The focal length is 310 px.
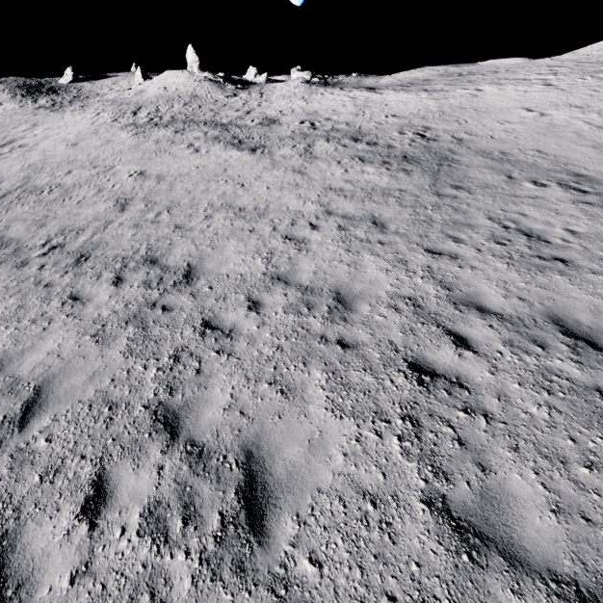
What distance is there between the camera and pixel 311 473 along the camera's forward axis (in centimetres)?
378

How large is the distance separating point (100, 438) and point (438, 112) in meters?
25.1

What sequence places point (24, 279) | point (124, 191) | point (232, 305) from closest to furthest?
point (232, 305), point (24, 279), point (124, 191)

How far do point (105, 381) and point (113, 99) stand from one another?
48.9 metres

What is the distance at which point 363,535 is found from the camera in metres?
3.22

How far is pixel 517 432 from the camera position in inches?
158

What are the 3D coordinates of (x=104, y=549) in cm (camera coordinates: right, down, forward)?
(-214, 270, 332)

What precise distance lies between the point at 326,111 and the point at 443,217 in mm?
19289

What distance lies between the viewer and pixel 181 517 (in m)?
3.51

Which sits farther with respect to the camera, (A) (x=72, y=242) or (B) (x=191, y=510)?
(A) (x=72, y=242)

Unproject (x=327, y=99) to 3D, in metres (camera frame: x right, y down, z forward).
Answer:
(2.46, -18.77, 28.83)

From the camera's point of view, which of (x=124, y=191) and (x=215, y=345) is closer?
(x=215, y=345)

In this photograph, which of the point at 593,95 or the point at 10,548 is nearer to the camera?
the point at 10,548

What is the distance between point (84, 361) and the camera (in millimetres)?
5760

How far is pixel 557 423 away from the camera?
4.05m

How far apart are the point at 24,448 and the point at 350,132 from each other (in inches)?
790

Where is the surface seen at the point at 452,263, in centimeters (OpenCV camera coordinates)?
(366, -92, 752)

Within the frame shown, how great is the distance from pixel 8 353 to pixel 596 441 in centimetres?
988

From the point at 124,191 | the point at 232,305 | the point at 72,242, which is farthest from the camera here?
the point at 124,191

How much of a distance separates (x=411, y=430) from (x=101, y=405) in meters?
4.75

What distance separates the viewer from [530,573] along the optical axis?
288 centimetres

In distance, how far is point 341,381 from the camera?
192 inches

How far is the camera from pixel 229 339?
5.95 metres
